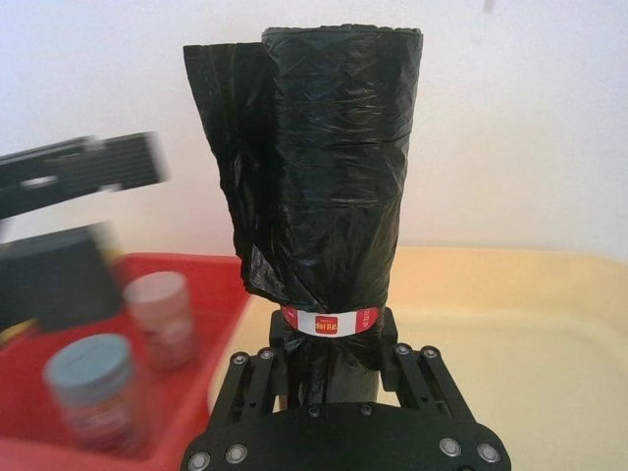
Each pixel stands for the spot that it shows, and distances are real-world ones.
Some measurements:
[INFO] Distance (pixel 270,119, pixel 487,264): 0.378 m
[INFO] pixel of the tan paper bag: No tan paper bag in view
